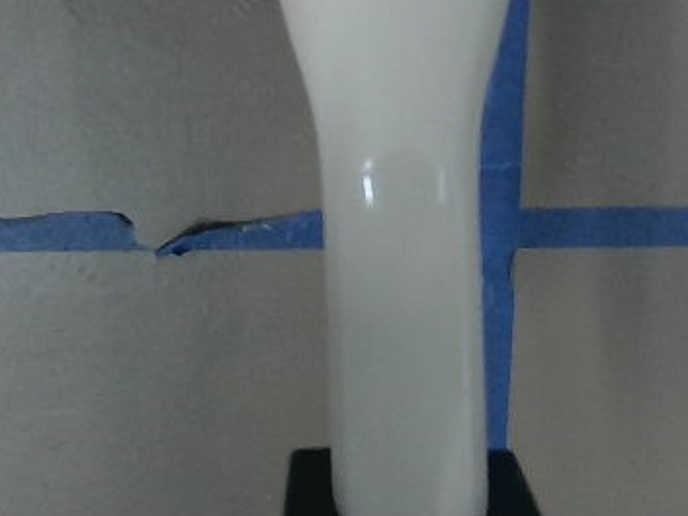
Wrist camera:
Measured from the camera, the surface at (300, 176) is 204 mm away.
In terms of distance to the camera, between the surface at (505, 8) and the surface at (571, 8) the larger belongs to the surface at (571, 8).
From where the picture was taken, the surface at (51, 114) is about 199 mm away.
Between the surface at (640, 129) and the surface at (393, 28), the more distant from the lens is the surface at (640, 129).
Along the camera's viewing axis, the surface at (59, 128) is 200 mm out.
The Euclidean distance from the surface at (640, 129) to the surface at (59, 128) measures 128 mm.
